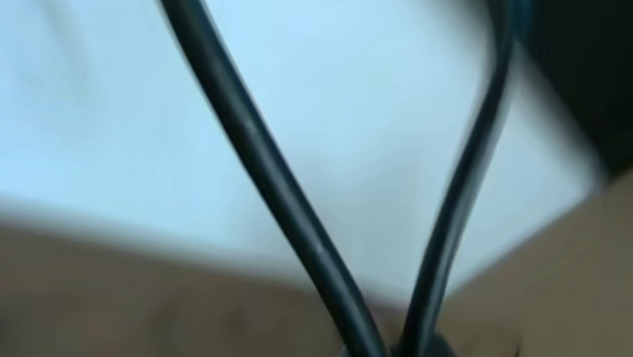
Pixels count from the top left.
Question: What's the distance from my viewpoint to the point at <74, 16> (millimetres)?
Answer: 359 mm

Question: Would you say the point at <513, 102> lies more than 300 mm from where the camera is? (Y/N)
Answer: Y

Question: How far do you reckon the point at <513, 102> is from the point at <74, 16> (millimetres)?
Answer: 445 mm

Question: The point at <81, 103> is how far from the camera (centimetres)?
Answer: 41.1 cm

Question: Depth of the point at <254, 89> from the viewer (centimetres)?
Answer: 44.4 cm

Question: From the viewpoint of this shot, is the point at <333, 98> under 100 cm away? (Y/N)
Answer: Y

